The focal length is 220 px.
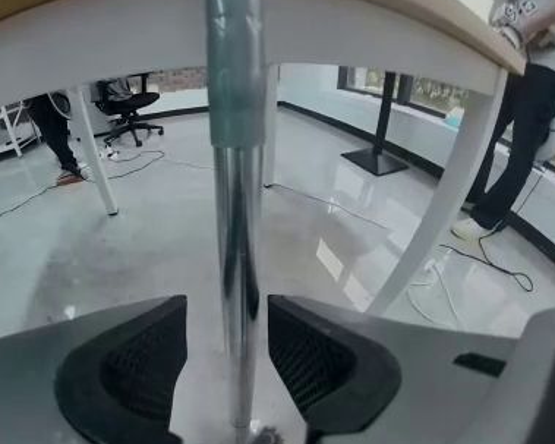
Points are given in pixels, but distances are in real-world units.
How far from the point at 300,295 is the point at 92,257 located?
813 millimetres

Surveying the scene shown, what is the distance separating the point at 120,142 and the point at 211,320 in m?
2.001

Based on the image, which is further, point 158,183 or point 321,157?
point 321,157

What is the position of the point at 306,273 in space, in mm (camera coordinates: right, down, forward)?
(105, 181, 793)

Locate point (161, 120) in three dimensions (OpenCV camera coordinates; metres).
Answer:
(-1.398, -1.250, 2.284)

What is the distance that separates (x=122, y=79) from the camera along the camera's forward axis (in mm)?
1498

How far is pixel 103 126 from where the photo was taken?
1.713m

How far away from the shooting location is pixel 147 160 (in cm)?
140.1

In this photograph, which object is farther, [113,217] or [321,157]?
[321,157]

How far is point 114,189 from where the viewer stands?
1077 millimetres

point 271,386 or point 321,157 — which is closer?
point 271,386

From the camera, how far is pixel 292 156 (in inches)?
62.69

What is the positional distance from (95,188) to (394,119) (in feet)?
7.501

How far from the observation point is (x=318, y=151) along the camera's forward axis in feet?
5.574

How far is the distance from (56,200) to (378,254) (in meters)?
1.767

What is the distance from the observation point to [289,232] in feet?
3.115

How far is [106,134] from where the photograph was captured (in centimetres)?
176.9

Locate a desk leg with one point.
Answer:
(456,185)

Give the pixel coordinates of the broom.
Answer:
(232, 157)
